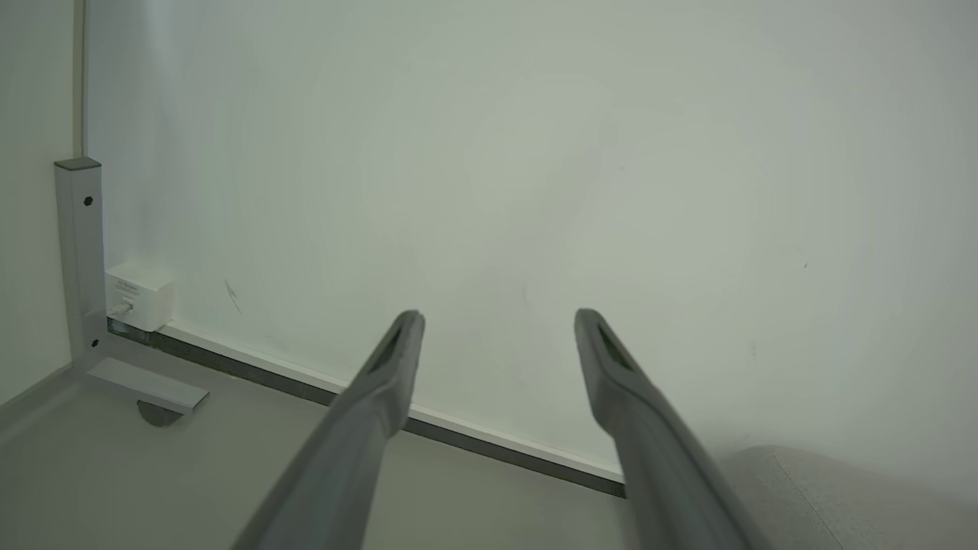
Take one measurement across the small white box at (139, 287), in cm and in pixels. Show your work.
True span ≈ 10.5 cm
Edge pixels: (139, 266), (139, 328)
Apparent span = 328 - 266 = 62 px
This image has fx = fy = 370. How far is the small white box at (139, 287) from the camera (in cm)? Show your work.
Distance from the camera = focal length * true span / apparent span = 370 * 10.5 / 62 = 62.7 cm
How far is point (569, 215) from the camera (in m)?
0.571
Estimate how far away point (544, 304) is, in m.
0.635
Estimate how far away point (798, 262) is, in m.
0.593
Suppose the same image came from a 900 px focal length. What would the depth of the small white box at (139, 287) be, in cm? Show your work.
Distance from the camera = focal length * true span / apparent span = 900 * 10.5 / 62 = 152.4 cm
